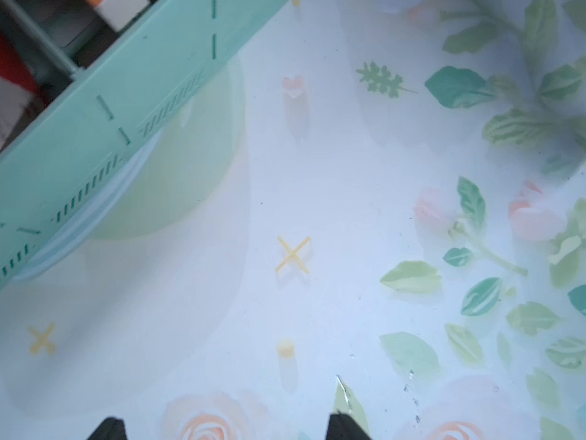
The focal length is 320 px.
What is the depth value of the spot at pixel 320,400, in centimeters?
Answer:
22.9
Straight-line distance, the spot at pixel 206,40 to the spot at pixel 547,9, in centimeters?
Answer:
26.7
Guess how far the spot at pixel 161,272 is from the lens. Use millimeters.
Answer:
209
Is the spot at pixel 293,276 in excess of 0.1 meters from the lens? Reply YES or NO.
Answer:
YES
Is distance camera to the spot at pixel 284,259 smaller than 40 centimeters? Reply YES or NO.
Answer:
YES
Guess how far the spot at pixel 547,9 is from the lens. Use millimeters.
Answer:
288
